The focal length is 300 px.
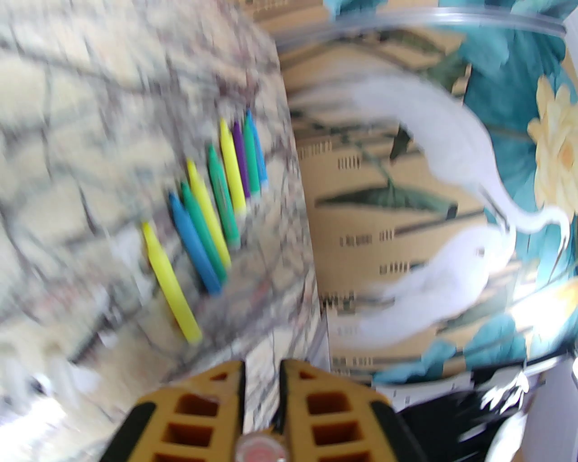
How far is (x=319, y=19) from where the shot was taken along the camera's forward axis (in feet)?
1.95

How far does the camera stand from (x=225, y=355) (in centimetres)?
31.9

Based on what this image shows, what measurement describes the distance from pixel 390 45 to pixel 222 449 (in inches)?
31.21

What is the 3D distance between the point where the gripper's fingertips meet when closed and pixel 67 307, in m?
0.14

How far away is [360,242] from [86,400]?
2.221ft

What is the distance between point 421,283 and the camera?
0.67m

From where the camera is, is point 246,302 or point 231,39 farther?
point 231,39

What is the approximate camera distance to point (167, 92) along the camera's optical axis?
0.897 ft

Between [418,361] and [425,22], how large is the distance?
920mm

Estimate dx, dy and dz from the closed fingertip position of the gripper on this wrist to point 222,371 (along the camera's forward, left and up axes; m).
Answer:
(-0.013, 0.006, 0.003)

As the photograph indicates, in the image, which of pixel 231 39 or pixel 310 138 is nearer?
pixel 231 39

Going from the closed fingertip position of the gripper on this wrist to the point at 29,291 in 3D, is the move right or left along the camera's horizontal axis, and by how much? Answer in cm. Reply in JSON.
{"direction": "left", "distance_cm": 13.4}

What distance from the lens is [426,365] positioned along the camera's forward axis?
2.283ft

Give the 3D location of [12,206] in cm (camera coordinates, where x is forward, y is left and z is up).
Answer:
(12.8, 14.7, 0.9)

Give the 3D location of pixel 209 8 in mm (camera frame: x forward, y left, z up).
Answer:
(362, 79, 321)

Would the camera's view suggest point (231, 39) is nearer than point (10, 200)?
No

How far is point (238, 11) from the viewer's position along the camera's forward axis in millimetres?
458

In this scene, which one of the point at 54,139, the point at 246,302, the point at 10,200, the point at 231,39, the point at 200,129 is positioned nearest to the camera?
the point at 10,200

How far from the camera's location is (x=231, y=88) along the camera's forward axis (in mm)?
406

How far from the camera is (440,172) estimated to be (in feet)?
2.01

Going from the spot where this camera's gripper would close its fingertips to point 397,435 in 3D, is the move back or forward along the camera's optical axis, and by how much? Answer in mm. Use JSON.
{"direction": "back", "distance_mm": 47}

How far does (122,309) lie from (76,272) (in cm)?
4.9

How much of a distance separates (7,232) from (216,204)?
239 millimetres

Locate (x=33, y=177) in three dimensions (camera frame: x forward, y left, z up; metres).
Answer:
(0.144, 0.142, 0.027)

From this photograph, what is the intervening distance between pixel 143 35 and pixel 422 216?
2.200ft

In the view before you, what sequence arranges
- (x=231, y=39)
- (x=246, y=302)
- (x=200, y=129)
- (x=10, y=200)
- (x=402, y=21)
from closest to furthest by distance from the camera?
1. (x=10, y=200)
2. (x=200, y=129)
3. (x=246, y=302)
4. (x=231, y=39)
5. (x=402, y=21)

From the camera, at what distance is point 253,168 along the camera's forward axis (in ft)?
1.34
